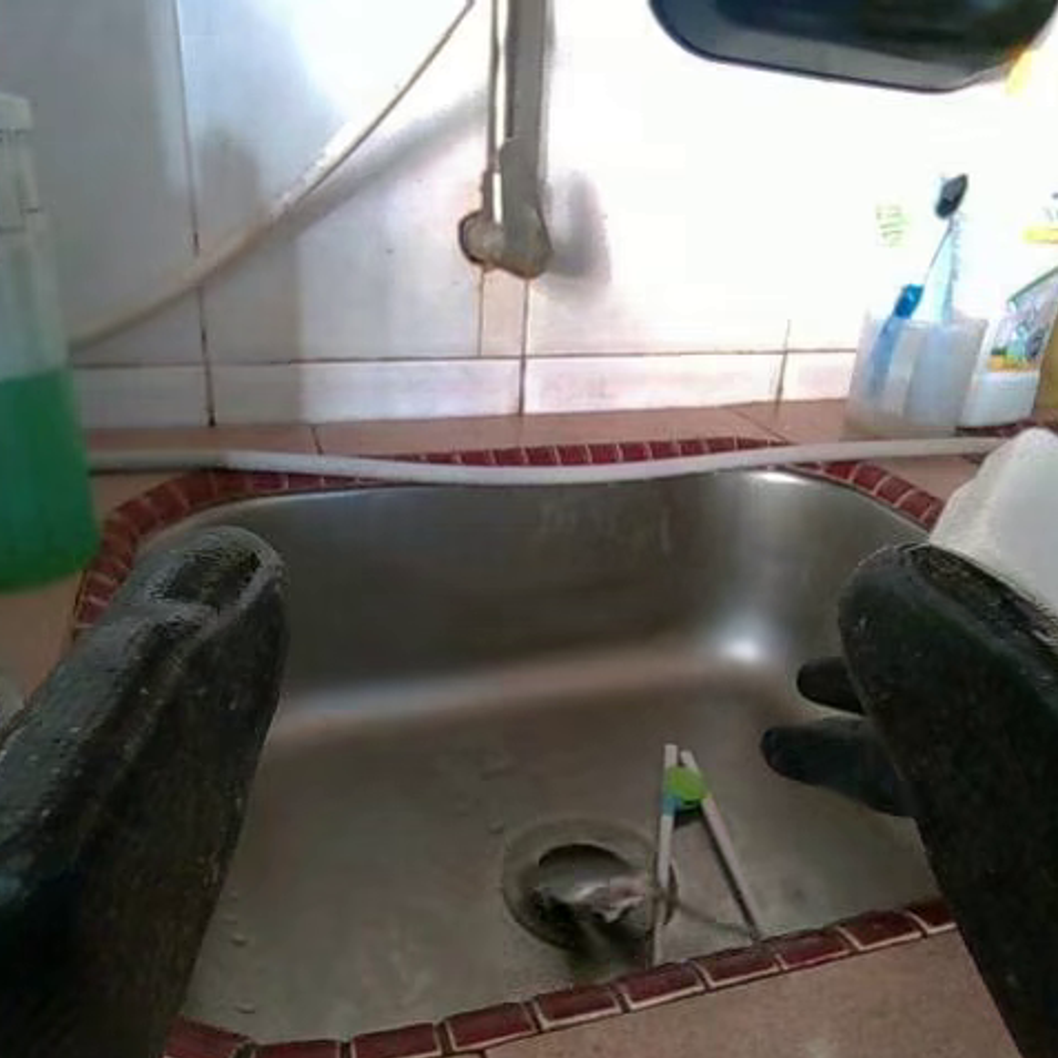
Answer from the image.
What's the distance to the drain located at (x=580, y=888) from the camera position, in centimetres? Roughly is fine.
roughly 42 centimetres

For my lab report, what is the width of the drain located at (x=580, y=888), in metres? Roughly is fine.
roughly 0.07 metres

